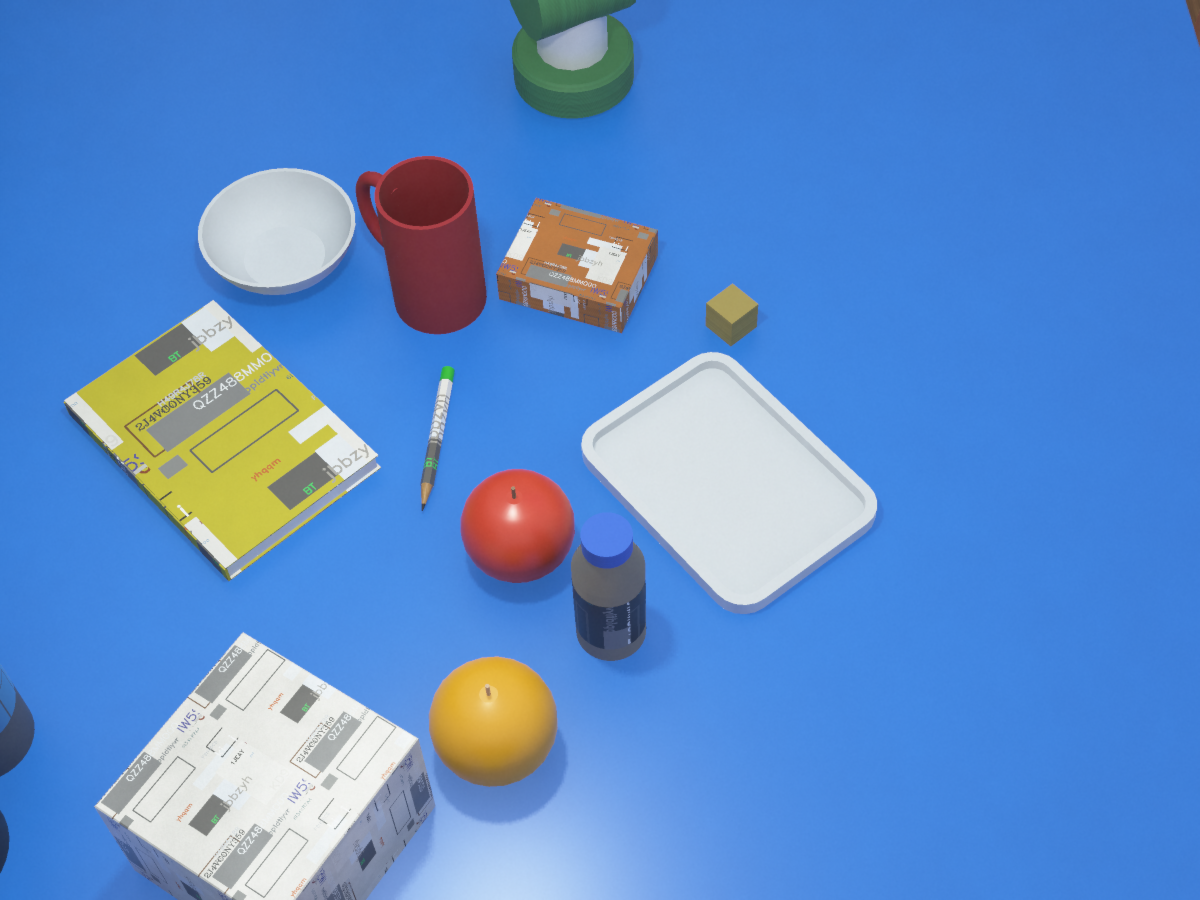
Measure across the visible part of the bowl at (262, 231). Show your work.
Real size: about 10.9 cm
Edges: (198, 231), (353, 231)
Apparent size = 353 - 198 = 155 px
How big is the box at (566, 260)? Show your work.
Real size: about 9.7 cm
Edges: (511, 245), (644, 282)
Apparent size = sqrt((644 - 511)^2 + (282 - 245)^2) = 138 px
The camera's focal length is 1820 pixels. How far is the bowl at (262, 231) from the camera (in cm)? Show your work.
Depth = focal length * real size / apparent size = 1820 * 10.9 / 155 = 128.0 cm
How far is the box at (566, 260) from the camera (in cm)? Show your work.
Depth = focal length * real size / apparent size = 1820 * 9.7 / 138 = 127.9 cm
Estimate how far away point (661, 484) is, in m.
1.193
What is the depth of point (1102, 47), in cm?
141.4
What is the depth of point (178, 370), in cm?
124.1
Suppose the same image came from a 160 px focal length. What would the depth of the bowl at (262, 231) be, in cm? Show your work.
Depth = focal length * real size / apparent size = 160 * 10.9 / 155 = 11.3 cm
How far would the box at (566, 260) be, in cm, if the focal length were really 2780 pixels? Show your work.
Depth = focal length * real size / apparent size = 2780 * 9.7 / 138 = 195.4 cm
